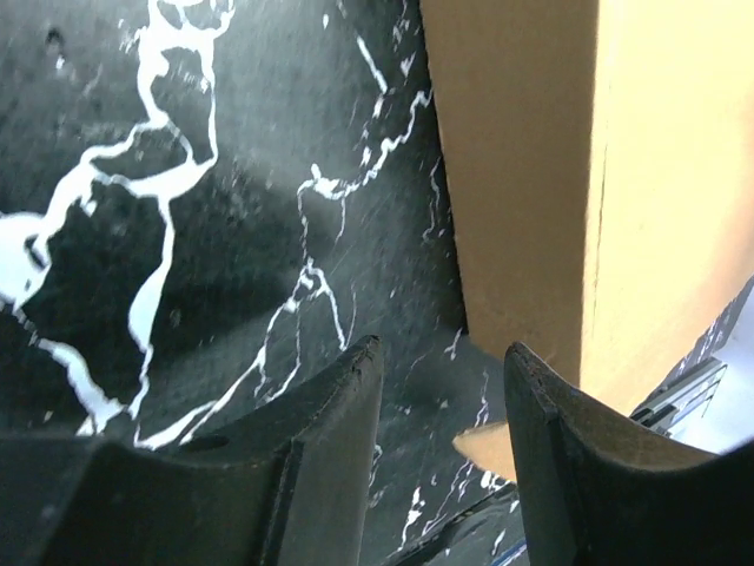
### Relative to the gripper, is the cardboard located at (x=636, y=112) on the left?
Nope

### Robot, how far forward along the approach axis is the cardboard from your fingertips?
4.6 centimetres

